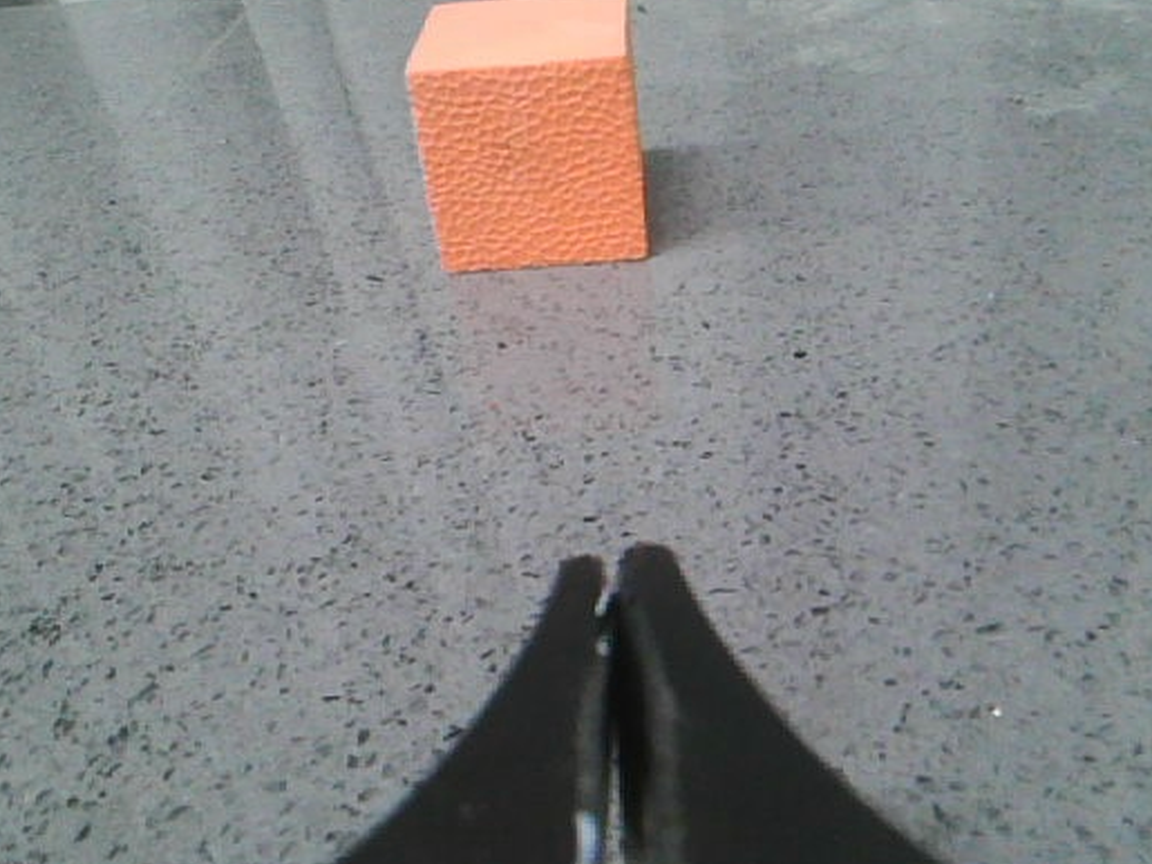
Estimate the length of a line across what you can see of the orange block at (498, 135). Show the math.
Physical size ≈ 5.9 cm
Edges: (416, 143), (639, 122)
Size in pixels = √((639 - 416)² + (143 - 122)²) = 224 px
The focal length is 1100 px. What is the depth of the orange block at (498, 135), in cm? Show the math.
Depth = focal length · physical size / size in pixels = 1100 · 5.9 / 224 = 29.0 cm
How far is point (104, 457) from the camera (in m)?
0.25
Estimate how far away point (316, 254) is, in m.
0.34
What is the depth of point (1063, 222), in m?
0.31
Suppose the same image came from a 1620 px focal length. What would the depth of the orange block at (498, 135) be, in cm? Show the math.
Depth = focal length · physical size / size in pixels = 1620 · 5.9 / 224 = 42.7 cm
